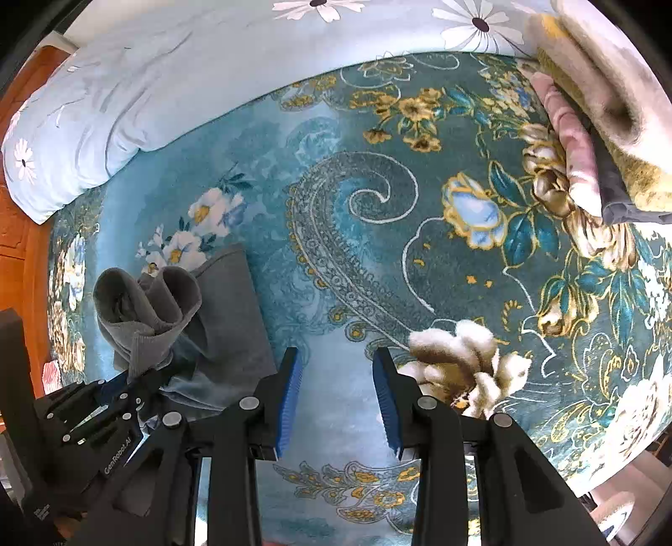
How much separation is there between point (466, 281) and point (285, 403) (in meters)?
0.218

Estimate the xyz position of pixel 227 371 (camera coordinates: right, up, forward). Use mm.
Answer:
(-123, -94, 267)

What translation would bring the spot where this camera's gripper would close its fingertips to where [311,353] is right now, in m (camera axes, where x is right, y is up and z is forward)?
(-0.026, -0.033, 0.142)

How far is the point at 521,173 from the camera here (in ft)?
0.717

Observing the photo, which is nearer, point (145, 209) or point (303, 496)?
point (303, 496)

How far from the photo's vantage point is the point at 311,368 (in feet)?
0.884

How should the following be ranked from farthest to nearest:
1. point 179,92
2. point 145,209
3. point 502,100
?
point 145,209, point 179,92, point 502,100

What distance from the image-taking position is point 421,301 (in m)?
0.247

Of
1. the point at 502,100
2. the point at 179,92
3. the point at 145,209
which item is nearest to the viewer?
the point at 502,100

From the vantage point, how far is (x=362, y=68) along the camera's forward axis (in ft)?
0.867

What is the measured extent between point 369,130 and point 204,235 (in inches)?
9.97

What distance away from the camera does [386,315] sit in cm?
25.6

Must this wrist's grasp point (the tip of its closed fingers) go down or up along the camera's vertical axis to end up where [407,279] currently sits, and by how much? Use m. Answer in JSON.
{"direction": "up", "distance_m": 0.045}

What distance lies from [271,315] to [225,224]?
13.6 cm

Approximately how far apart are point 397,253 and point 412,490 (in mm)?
280

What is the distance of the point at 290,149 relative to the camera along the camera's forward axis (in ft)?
0.957

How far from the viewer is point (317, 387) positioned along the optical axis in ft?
0.873

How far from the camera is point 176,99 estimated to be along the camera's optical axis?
282 millimetres

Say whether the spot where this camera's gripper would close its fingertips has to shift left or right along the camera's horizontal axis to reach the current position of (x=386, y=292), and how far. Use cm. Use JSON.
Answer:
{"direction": "right", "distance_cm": 5.0}

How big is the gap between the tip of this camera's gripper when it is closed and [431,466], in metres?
0.080

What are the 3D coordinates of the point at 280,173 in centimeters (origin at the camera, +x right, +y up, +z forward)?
(-6.8, 14.2, 29.3)

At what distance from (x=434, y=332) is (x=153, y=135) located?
0.552 m

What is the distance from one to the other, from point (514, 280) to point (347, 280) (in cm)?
18.0

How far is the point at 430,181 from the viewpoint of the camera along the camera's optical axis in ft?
0.819

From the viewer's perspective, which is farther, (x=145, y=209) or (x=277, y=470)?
(x=145, y=209)

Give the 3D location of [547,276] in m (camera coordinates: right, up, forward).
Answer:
(0.233, 0.014, 0.212)

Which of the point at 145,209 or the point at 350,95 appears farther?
the point at 145,209
